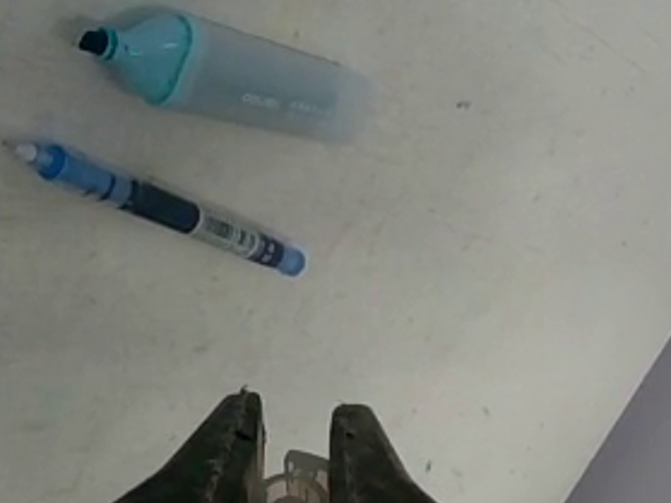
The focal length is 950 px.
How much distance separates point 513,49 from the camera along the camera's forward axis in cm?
35.4

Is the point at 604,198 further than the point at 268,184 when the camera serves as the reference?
Yes

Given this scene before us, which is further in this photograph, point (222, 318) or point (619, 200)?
point (619, 200)

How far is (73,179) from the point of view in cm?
23.2

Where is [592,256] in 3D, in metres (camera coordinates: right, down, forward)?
(0.140, 0.003, 0.516)

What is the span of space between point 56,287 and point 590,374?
443 millimetres

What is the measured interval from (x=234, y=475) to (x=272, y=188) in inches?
7.70

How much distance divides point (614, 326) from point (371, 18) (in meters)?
0.38

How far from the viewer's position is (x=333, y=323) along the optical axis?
0.37 metres

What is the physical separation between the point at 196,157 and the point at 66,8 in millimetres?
63

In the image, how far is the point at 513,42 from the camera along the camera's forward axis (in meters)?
0.35

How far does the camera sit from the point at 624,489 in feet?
2.53

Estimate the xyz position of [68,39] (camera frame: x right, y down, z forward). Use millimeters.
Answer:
(-62, -49, 222)

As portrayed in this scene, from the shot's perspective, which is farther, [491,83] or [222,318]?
[491,83]

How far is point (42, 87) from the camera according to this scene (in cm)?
22.4

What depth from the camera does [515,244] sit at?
0.44 metres

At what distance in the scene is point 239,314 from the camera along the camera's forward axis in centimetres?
32.2
